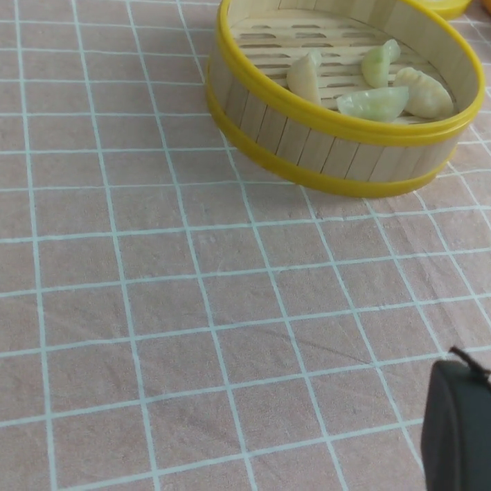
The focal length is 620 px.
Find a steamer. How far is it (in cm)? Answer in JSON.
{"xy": [291, 131], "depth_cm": 44.7}
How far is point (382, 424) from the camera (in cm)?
36.8
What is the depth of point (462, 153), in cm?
57.8
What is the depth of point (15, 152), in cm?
43.6
